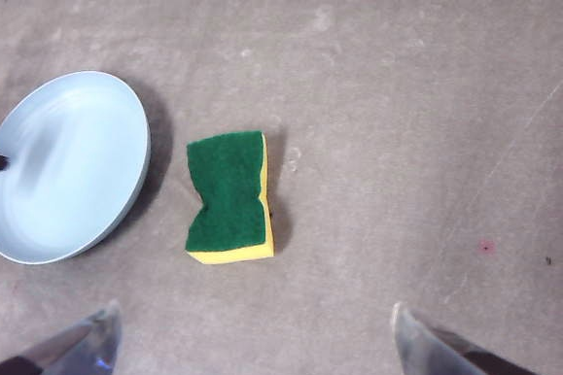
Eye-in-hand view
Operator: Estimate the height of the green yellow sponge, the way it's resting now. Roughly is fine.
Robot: The green yellow sponge rises 38 mm from the work surface.
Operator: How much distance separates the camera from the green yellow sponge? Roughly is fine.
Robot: The photo places the green yellow sponge at a depth of 350 mm.
